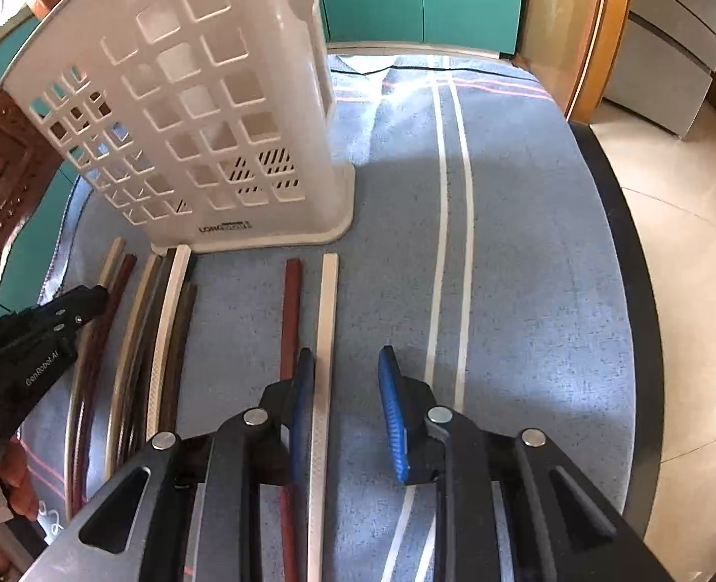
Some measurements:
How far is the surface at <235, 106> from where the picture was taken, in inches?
3.4

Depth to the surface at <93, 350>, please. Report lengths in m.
0.145

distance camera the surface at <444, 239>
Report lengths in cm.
14.6

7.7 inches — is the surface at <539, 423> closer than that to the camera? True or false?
true

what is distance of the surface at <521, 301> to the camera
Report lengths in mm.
127

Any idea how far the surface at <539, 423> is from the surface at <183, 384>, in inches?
6.5

